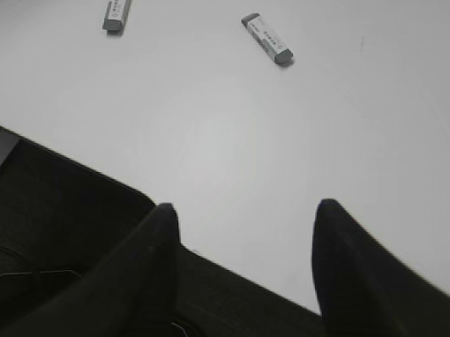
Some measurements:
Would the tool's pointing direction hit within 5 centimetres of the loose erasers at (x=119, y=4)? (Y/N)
N

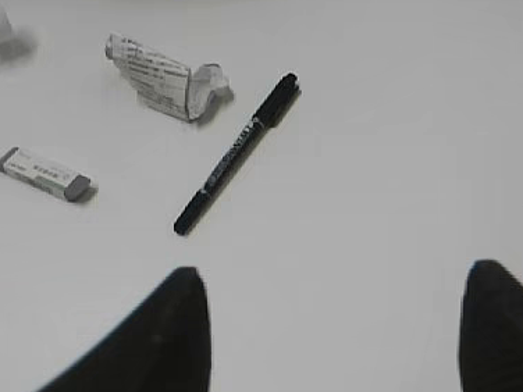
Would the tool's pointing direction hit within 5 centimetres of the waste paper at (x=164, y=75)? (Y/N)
N

